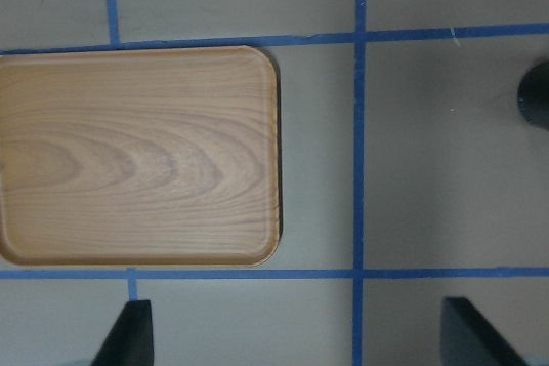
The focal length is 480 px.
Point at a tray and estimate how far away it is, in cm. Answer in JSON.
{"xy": [127, 158], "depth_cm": 49.0}
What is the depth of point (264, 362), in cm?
51.5
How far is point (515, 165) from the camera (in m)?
0.462
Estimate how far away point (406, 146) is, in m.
0.467
